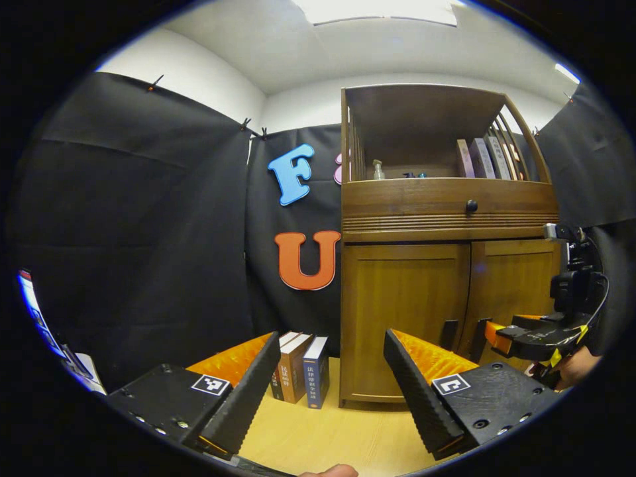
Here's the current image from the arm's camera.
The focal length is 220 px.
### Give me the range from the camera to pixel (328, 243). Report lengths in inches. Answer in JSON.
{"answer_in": 34.5}

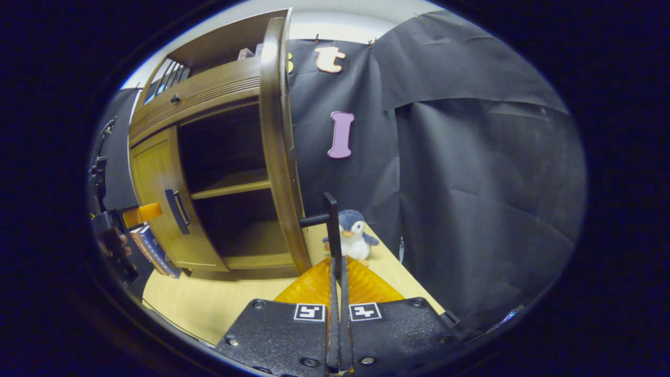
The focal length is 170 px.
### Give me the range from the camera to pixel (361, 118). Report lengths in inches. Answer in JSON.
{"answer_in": 38.0}

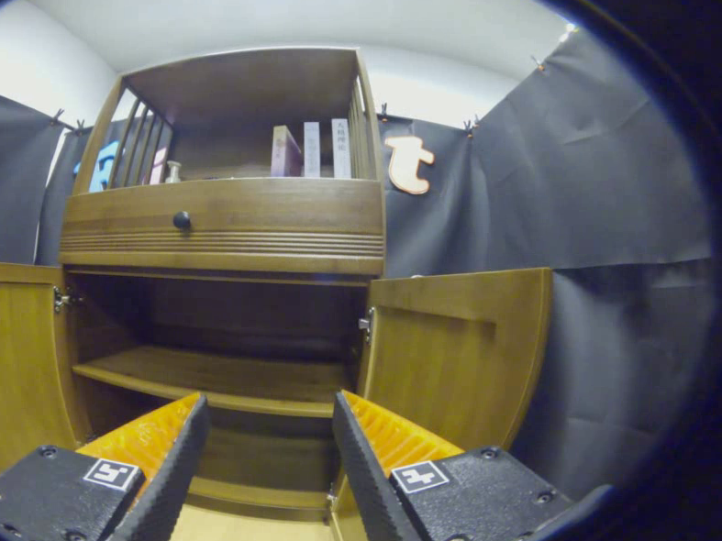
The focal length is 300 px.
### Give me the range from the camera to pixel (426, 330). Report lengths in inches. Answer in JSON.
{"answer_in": 10.3}

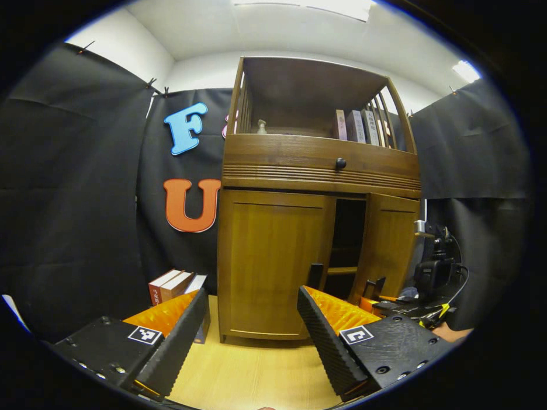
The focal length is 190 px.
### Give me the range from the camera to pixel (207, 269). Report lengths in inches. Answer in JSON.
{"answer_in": 32.8}

